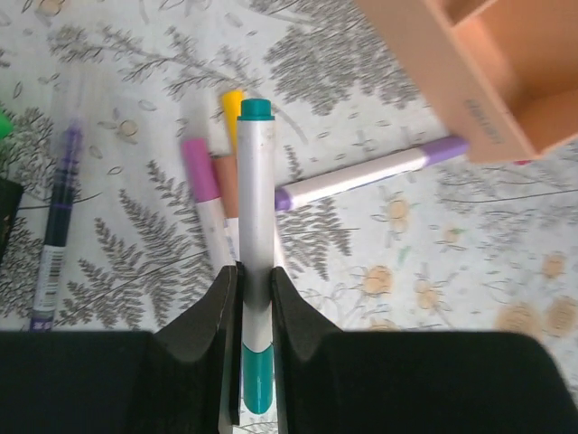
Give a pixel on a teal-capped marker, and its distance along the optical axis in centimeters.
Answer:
[256, 199], 13.2 centimeters

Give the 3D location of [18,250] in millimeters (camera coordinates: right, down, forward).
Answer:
(-125, 15, 169)

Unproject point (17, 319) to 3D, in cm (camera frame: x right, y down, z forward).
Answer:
(-12.6, 4.8, 17.0)

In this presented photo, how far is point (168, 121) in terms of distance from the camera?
0.188m

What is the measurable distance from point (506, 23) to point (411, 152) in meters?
0.093

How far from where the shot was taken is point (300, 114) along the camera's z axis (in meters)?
0.211

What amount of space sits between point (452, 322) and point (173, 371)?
24.5 centimetres

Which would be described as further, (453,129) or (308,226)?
(453,129)

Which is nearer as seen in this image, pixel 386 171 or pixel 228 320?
pixel 228 320

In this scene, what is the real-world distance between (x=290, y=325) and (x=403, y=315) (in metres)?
0.172

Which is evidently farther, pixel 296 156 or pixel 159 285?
pixel 296 156

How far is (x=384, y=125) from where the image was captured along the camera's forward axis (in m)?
0.229

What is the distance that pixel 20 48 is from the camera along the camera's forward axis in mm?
165

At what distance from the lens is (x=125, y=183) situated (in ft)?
0.601

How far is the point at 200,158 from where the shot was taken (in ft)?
0.611

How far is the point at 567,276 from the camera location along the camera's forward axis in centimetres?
28.5

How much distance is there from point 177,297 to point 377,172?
12.7 centimetres

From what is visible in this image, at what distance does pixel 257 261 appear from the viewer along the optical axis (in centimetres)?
13.8
